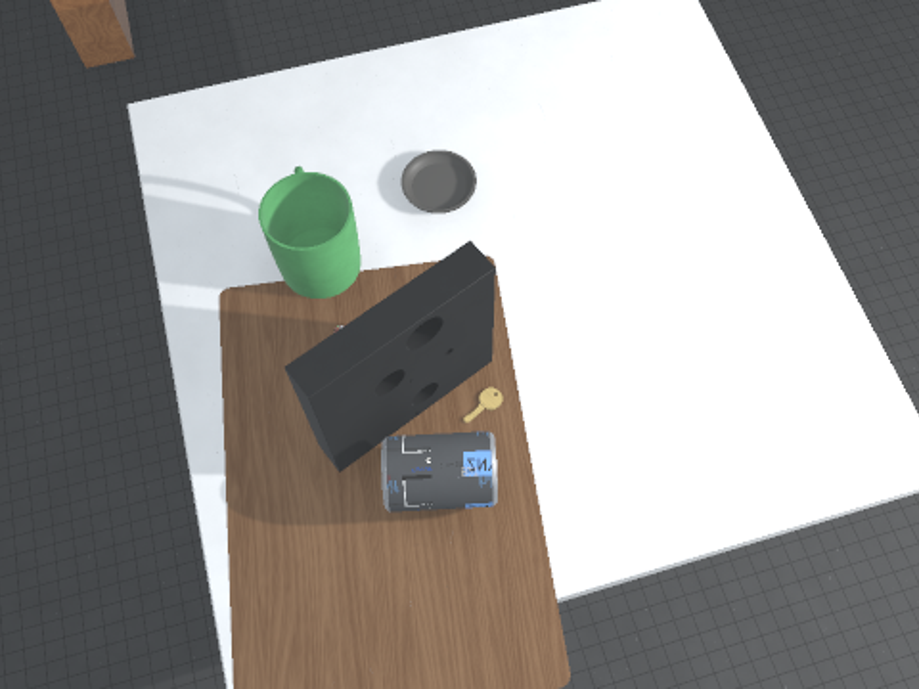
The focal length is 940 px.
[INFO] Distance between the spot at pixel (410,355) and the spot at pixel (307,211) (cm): 28.2
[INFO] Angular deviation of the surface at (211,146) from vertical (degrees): 90
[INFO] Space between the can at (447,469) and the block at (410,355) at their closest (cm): 1.4
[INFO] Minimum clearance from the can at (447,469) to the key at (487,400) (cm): 3.6
